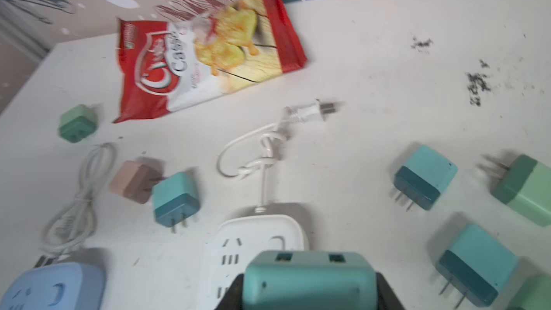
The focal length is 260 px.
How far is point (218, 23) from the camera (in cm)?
39.1
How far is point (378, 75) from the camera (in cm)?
35.0
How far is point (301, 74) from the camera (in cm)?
38.1
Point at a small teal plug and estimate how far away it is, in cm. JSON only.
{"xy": [477, 264], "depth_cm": 20.2}
